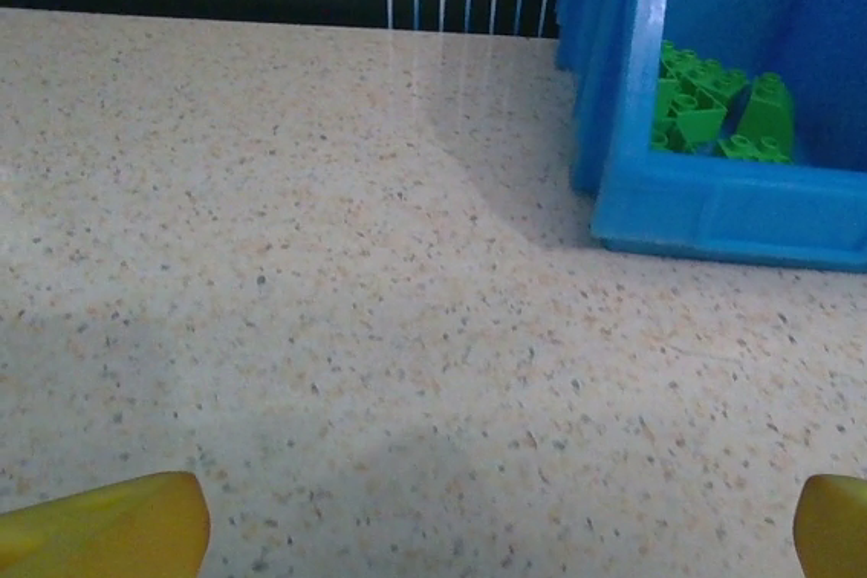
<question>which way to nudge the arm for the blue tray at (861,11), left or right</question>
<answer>Right.</answer>
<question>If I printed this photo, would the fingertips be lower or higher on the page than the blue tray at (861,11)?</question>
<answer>Lower.</answer>
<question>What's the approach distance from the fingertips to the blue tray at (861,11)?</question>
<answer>About 259 millimetres.</answer>
